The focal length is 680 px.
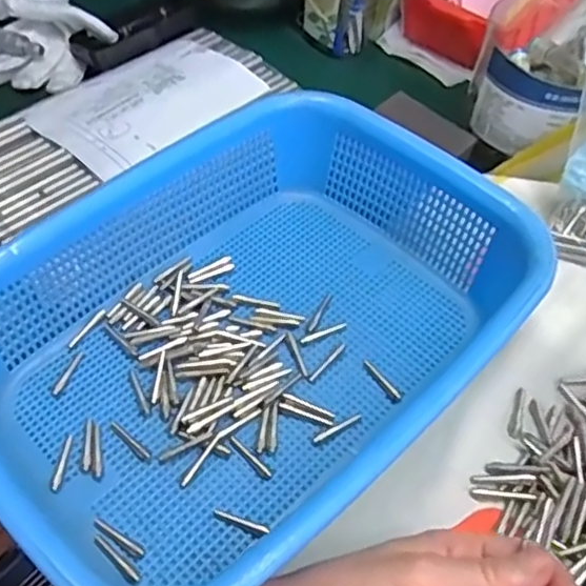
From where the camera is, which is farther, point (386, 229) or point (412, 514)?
point (386, 229)

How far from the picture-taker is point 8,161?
1.497 ft

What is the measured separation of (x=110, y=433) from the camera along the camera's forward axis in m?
0.350

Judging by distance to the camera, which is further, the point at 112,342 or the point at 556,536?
the point at 112,342

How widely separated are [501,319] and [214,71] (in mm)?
302

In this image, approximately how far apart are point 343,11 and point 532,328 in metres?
0.298

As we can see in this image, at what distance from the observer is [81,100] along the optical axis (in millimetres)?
499

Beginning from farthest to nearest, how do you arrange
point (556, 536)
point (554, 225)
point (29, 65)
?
point (29, 65) > point (554, 225) > point (556, 536)

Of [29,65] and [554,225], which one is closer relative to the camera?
[554,225]

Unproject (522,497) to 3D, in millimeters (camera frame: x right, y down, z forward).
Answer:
(111, 99, 340)

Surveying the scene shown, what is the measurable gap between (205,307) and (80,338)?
7.4 centimetres

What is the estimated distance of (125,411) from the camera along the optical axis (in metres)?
0.359

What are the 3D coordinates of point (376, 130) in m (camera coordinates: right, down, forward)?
(0.049, -0.096, 0.407)

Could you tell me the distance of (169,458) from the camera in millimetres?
345

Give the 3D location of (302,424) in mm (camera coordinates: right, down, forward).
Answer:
(5, 69, 358)

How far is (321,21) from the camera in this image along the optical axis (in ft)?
1.806

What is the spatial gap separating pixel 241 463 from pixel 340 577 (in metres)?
0.093

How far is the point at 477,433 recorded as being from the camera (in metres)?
0.365

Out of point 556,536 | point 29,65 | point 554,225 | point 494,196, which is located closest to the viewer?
point 556,536

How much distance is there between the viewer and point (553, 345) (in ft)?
1.311

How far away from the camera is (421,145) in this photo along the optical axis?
15.73 inches

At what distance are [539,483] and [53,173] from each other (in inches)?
13.58

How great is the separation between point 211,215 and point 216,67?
0.149 meters
